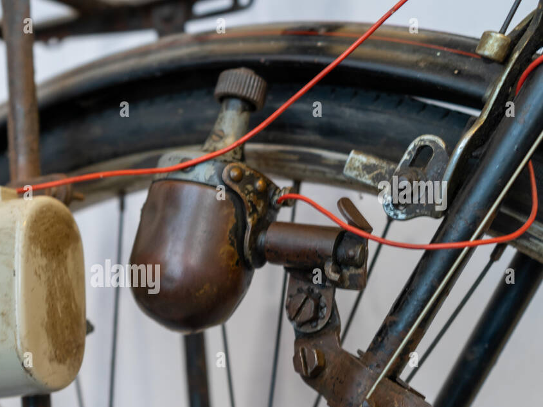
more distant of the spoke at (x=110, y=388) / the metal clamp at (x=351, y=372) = The spoke.
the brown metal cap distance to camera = 39.5 cm.
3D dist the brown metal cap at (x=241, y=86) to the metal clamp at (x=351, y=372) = 9.8 cm.
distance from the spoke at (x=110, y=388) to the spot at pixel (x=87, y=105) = 12.0 cm.
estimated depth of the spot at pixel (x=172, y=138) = 46.4 cm.
